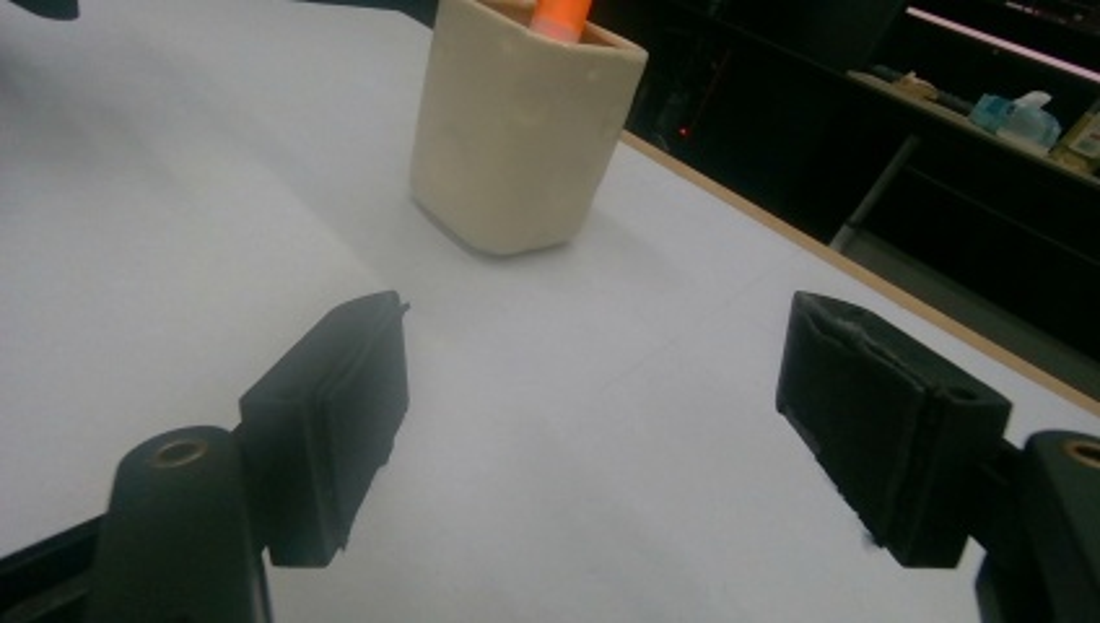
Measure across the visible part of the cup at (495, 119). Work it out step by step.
Actual size ≈ 9.6 cm
Opposite edges: (421, 105), (615, 142)
Size in the image = √((615 − 421)² + (142 − 105)²) = 197 px
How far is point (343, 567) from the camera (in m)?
0.147
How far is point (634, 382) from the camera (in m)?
0.245
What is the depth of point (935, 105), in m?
1.163
